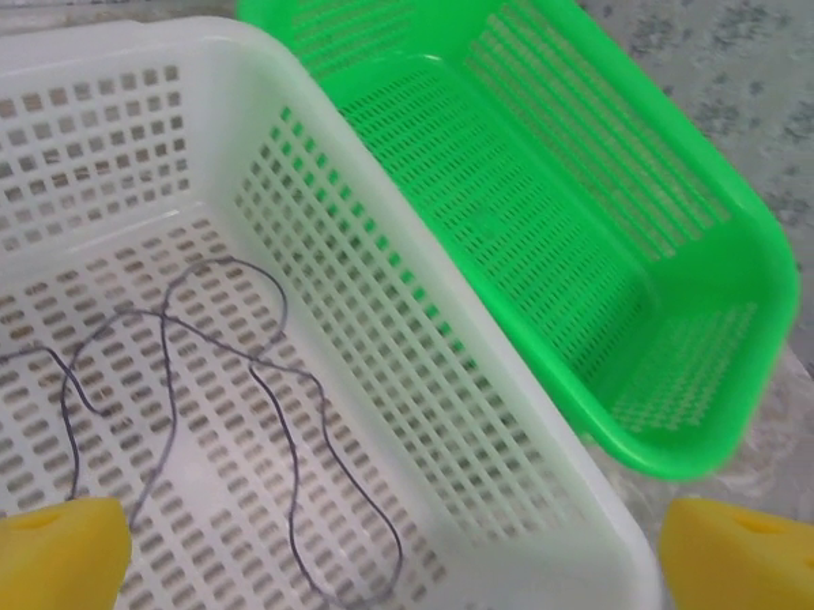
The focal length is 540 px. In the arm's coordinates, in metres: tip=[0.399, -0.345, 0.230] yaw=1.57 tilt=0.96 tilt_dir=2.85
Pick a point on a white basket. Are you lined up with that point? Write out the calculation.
White basket: at (392, 341)
Where the gripper would land if lowered vertically: (241, 566)
Gap right in the picture ≈ 0.059 m
Gap up in the picture ≈ 0.107 m
Picture right, in the arm's axes = (cos(yaw), sin(yaw)) = (cos(1.57), sin(1.57)) = (0.001, 1.000)
Picture up, in the arm's axes = (-sin(yaw), cos(yaw)) = (-1.000, 0.001)
Move = gap right × picture right + gap up × picture up = 0.059 × (0.001, 1.000) + 0.107 × (-1.000, 0.001) = (-0.107, 0.059) m
New position = tip + move = (0.399, -0.345) + (-0.107, 0.059) = (0.292, -0.286) m
Distance to move = √((-0.107)² + 0.059²) = 0.122 m
Lined up (within 0.02 m)? 0.122 ≥ 0.02, so no
